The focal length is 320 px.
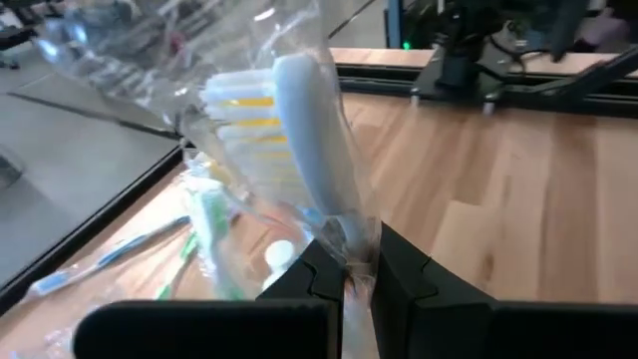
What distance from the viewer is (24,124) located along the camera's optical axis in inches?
126.67

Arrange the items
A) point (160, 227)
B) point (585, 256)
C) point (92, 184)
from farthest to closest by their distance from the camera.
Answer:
point (92, 184), point (160, 227), point (585, 256)

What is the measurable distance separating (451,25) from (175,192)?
0.449 meters

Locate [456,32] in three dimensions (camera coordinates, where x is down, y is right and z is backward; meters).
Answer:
(-0.197, 0.178, -0.423)

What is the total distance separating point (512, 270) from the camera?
11.49 inches

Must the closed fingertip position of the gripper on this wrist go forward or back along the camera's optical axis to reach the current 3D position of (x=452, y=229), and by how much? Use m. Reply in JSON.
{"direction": "forward", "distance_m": 0.227}

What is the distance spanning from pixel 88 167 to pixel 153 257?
2607 mm

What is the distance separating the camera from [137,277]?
0.372 meters

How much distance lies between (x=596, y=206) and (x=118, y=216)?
0.588 m

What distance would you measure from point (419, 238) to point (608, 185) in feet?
0.685

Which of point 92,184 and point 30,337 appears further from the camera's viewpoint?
point 92,184

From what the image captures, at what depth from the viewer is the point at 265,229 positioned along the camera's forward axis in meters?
0.387

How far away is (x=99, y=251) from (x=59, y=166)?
2783 millimetres

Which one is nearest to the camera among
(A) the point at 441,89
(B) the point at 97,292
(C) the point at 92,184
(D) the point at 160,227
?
(B) the point at 97,292

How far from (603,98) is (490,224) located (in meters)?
0.257

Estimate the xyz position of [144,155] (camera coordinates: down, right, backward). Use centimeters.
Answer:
(-20.3, -133.6, -242.3)

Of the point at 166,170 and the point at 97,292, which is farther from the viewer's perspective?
the point at 166,170

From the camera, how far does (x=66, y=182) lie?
7.701ft

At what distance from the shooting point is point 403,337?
61 mm

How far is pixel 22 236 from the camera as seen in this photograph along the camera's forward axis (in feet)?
6.523

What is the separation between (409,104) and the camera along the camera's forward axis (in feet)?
1.738

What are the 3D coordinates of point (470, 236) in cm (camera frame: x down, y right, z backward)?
(5.6, 15.1, -32.7)

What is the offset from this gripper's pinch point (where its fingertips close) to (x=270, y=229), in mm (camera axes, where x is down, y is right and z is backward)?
(38, -70, -277)

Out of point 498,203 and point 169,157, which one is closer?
point 498,203

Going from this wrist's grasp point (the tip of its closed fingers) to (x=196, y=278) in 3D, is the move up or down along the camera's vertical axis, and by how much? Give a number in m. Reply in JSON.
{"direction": "down", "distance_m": 0.088}

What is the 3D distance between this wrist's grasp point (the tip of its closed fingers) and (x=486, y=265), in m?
0.248

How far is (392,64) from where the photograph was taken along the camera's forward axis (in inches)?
24.75
